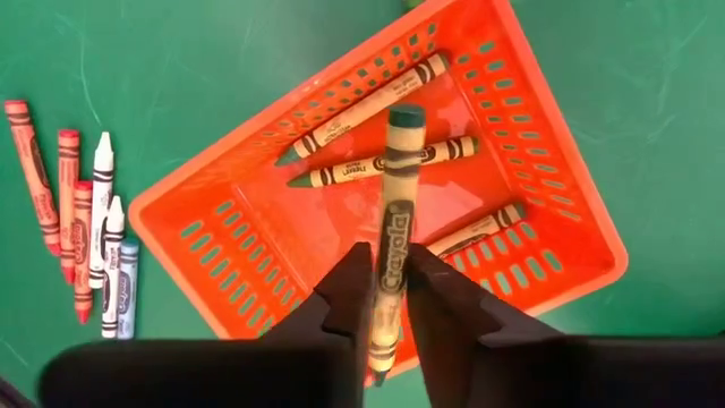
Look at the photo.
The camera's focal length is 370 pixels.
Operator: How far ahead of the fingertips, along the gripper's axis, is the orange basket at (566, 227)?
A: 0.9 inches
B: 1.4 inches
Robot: B
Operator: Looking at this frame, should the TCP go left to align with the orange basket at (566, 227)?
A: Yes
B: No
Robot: B
